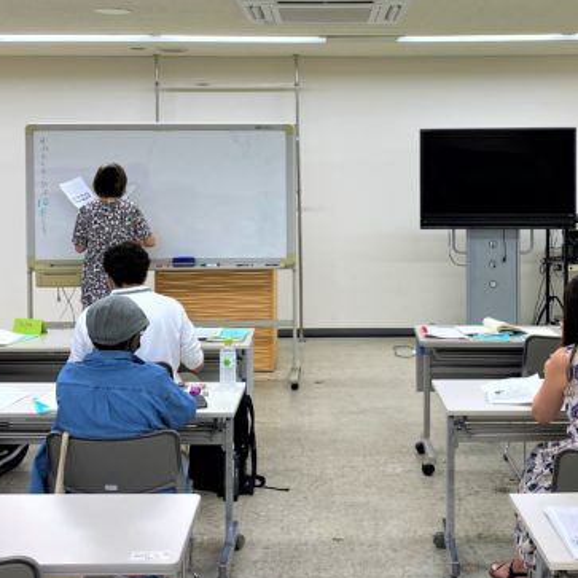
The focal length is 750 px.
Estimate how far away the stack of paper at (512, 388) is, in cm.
312.5
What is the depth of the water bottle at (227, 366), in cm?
338.7
